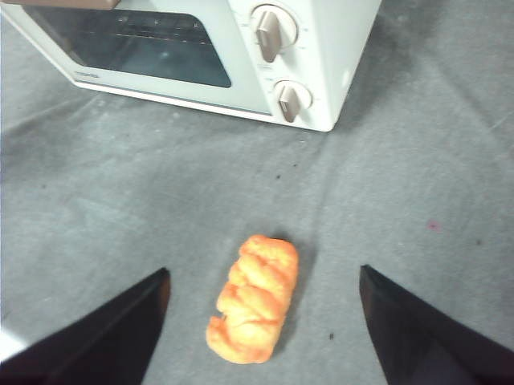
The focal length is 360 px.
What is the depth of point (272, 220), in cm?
36.6
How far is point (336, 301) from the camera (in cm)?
31.7
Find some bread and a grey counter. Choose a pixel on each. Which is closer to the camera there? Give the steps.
Bread: at (253, 299), depth ~ 29.2 cm
Grey counter: at (418, 201), depth ~ 33.8 cm
Compare the depths: 29.2 < 33.8
Closer: bread
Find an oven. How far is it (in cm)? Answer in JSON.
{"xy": [242, 56], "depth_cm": 31.2}
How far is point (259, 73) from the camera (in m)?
0.319
